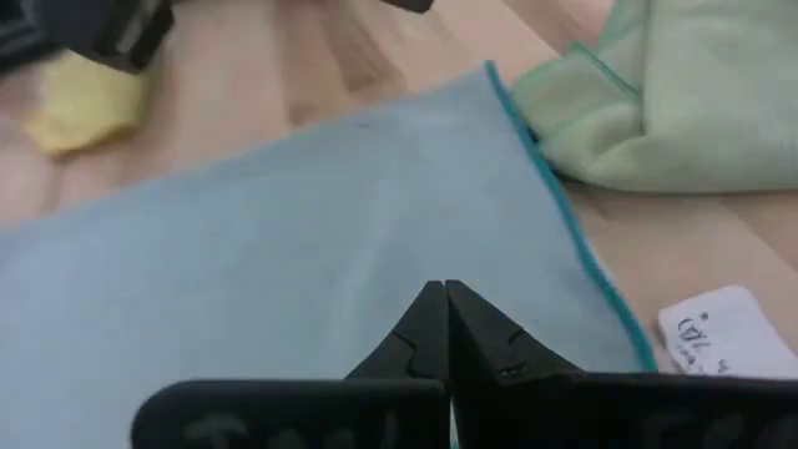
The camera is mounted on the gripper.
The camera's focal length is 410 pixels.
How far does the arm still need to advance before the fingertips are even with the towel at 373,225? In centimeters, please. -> 10.0
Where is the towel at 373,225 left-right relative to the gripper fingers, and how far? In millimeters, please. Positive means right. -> -25
